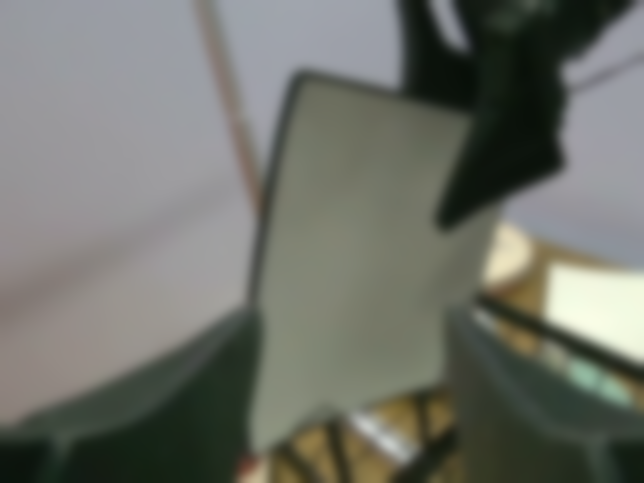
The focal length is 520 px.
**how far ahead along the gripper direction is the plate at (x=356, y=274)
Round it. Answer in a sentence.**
The forward distance from the fingertips along the gripper's pointing direction to the plate at (x=356, y=274) is 5 inches.

